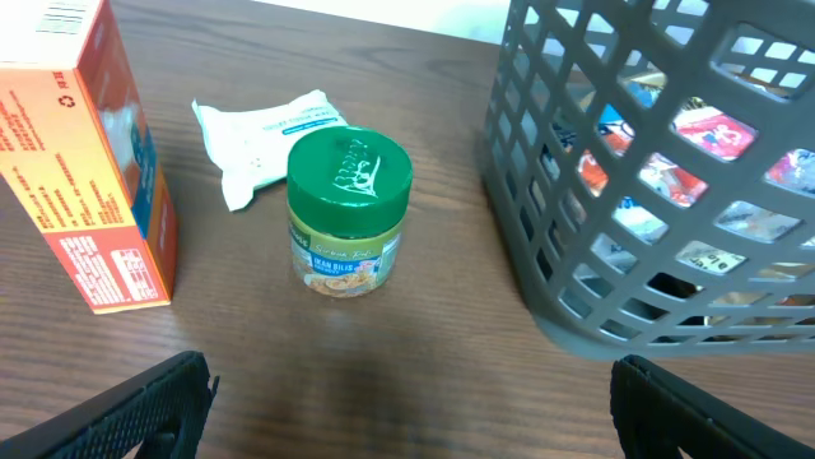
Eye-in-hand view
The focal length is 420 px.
Tell me which is closer to the gripper: the green-lidded jar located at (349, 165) or the white wipes pack.
Answer: The green-lidded jar — that one's closer.
Would a 190 mm advance of the TCP along its approach vector fall short of the orange box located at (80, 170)? True or false?
Answer: False.
With respect to the gripper, is the orange box located on the left or on the right?
Answer: Easy: left.
On the wrist camera, does the arm need to shift up or down to be pointed dead at the orange box?
Answer: Nudge it up.
